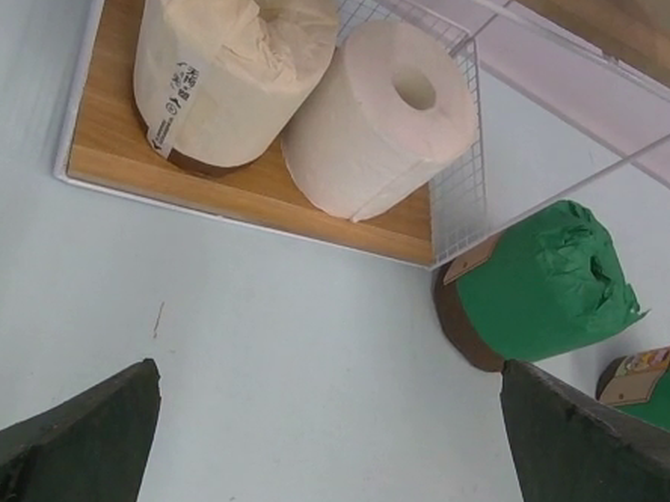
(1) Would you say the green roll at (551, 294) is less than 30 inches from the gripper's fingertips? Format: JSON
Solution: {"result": true}
